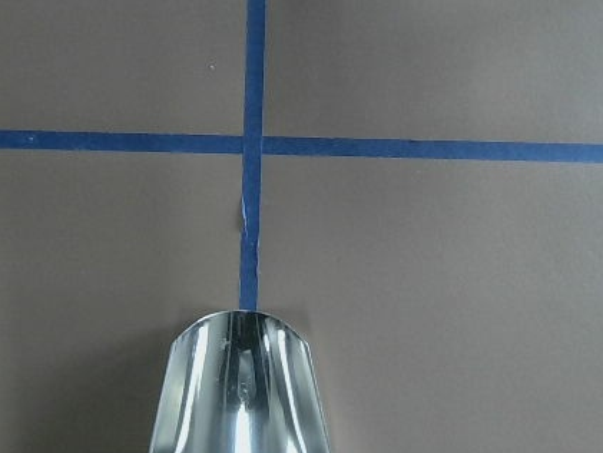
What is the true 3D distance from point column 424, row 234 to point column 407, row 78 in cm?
9 cm.
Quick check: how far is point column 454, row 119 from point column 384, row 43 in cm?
6 cm.
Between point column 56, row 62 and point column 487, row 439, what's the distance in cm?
31 cm.
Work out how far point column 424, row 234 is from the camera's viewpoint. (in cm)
36 cm.
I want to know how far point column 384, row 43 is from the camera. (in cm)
36 cm.
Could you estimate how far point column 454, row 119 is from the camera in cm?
36 cm.
